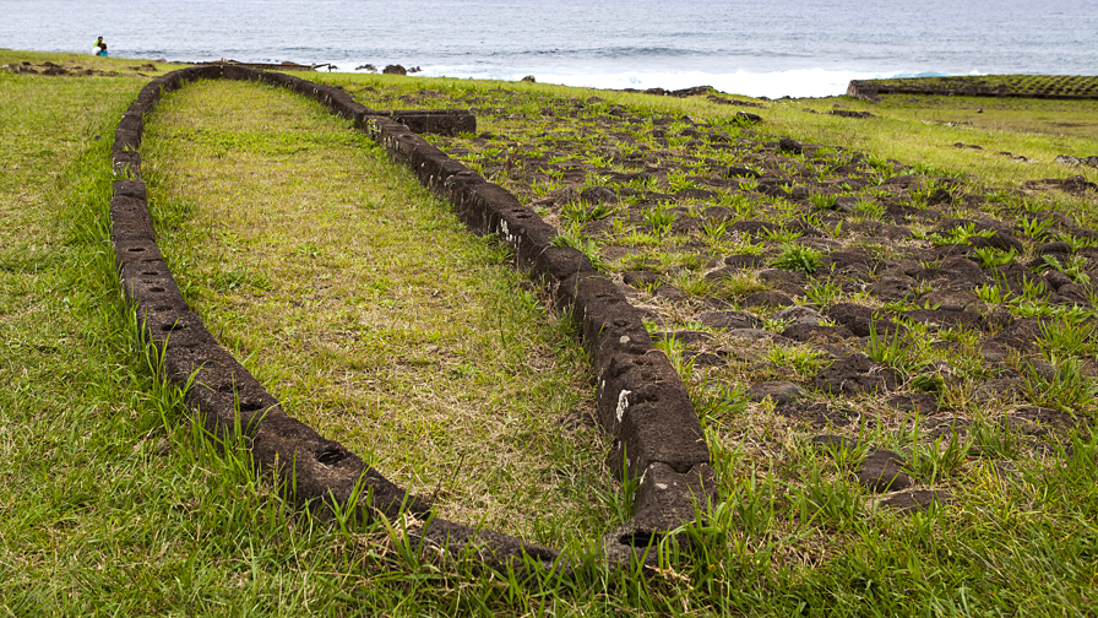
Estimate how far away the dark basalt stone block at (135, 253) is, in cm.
420.3
